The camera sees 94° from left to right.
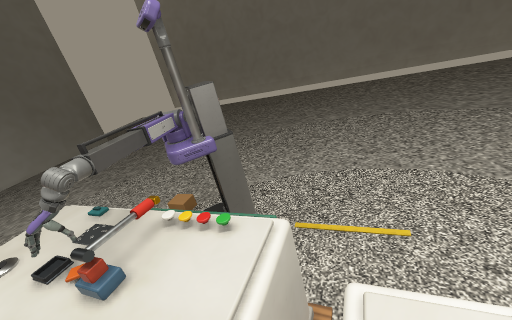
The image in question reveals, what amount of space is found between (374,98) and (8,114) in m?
7.419

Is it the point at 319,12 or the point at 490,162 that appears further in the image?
the point at 319,12

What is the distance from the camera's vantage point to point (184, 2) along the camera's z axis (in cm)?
756.4

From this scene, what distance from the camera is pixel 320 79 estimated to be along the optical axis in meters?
7.208

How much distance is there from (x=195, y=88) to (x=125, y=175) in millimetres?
3218

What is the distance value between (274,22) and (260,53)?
94.2 centimetres

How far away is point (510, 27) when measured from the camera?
5.301m

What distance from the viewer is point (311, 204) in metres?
2.147

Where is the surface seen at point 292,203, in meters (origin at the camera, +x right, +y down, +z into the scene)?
(0.341, 0.406, 2.225)

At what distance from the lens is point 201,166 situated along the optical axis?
11.601ft

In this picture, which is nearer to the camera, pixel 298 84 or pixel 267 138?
pixel 267 138

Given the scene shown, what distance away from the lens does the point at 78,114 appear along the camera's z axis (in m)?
6.167

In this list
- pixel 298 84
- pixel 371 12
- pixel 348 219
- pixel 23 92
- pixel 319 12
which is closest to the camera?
pixel 348 219

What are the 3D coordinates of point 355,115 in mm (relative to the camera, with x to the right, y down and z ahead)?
(1652, -739, 3960)

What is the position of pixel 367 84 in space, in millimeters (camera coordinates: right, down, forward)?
(2658, -1800, 5685)

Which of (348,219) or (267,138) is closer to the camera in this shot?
(348,219)

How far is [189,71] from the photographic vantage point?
865.6 centimetres

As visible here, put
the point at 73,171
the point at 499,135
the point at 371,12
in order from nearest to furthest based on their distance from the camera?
the point at 73,171 → the point at 499,135 → the point at 371,12

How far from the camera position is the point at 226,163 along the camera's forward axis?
1.567m

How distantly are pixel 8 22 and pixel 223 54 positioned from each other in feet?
16.655

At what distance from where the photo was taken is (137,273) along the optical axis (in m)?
0.800

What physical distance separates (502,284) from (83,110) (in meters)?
7.941

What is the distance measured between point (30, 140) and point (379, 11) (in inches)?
344.04
